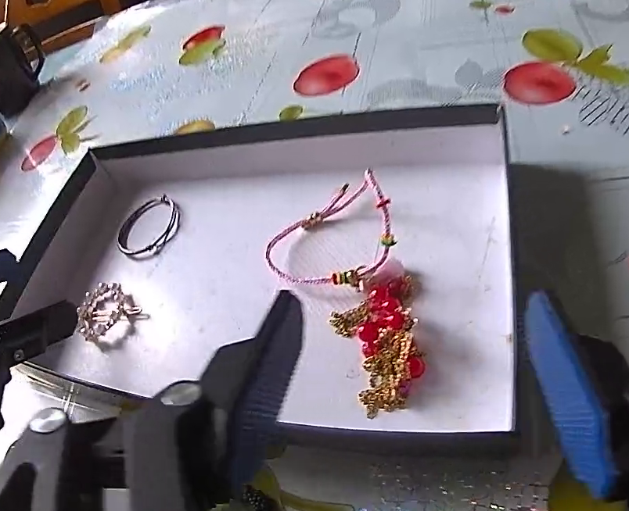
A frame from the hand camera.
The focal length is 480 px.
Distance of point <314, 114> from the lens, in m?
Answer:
0.342 meters.
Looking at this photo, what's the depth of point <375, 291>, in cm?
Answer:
22.1 centimeters.
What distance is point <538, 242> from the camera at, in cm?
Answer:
21.9 centimeters.
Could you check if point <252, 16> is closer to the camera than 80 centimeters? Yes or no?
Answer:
Yes.
